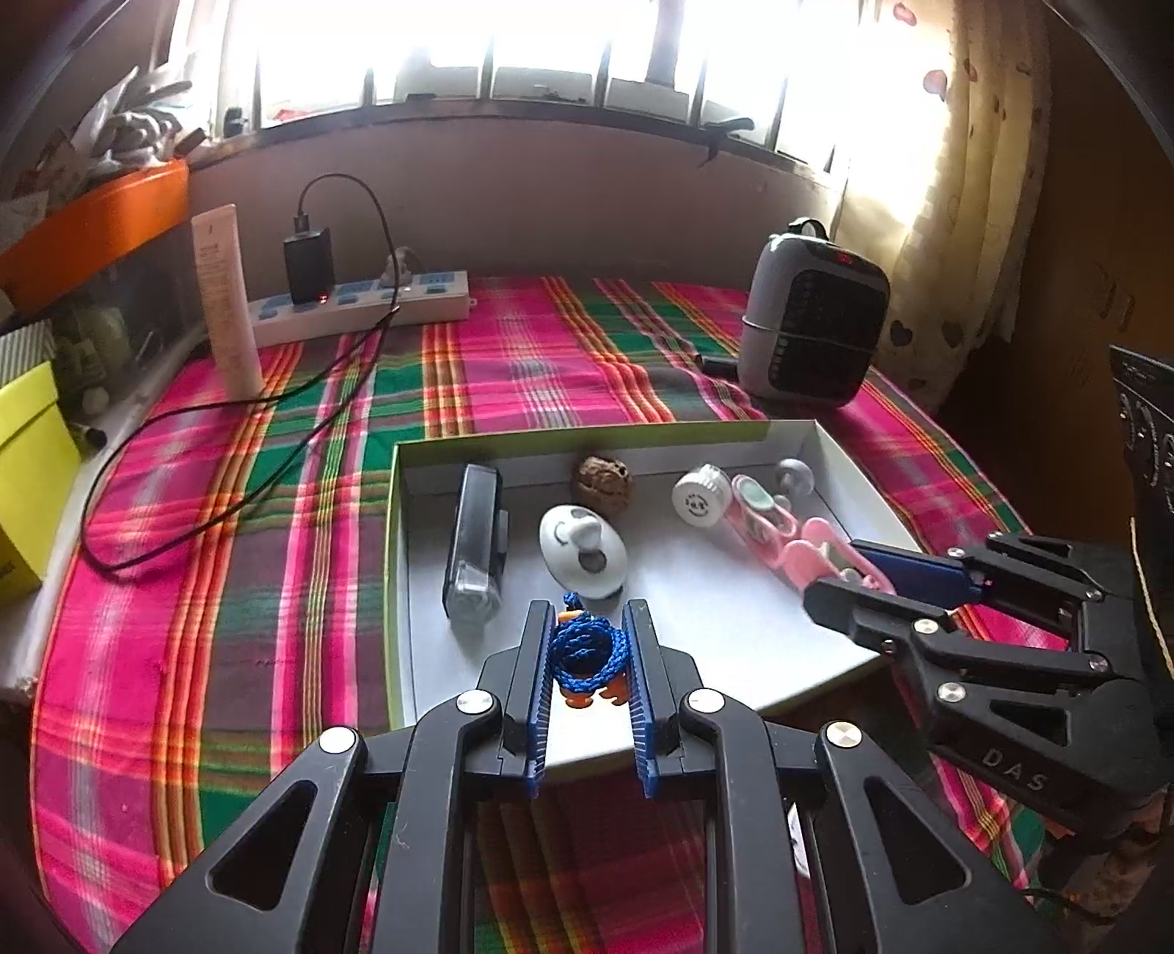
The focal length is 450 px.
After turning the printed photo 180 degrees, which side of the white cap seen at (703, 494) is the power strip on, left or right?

Right

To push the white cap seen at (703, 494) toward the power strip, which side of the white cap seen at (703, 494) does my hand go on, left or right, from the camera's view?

Right

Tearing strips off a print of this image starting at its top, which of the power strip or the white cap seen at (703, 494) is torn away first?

The power strip

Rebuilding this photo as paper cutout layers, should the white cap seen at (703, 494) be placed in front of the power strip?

Yes

